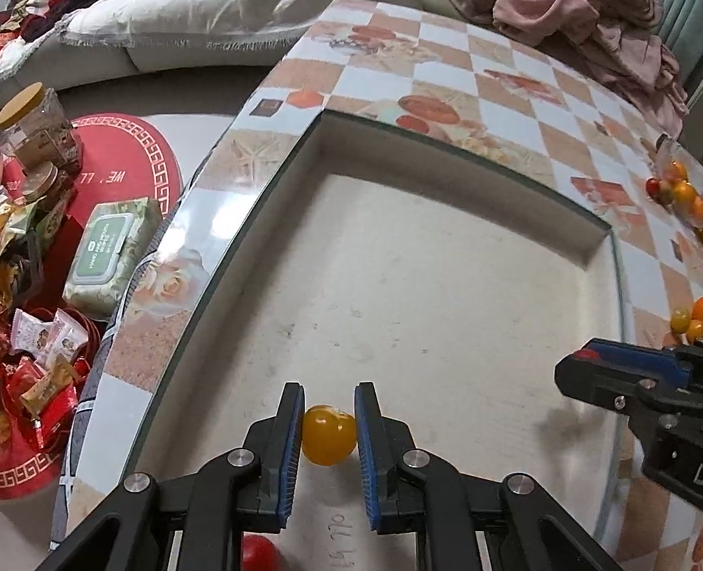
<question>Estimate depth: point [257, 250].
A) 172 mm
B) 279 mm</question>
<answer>A</answer>
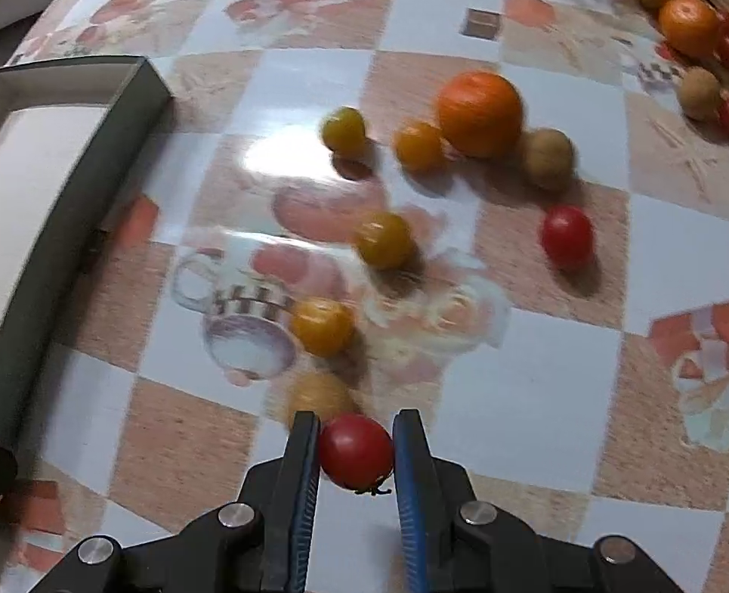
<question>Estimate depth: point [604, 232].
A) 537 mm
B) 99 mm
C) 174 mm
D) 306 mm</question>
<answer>C</answer>
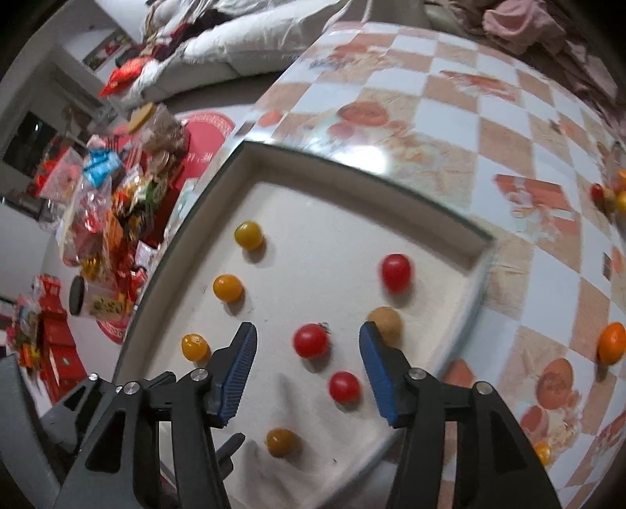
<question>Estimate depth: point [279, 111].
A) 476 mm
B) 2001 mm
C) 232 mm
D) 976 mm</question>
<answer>C</answer>
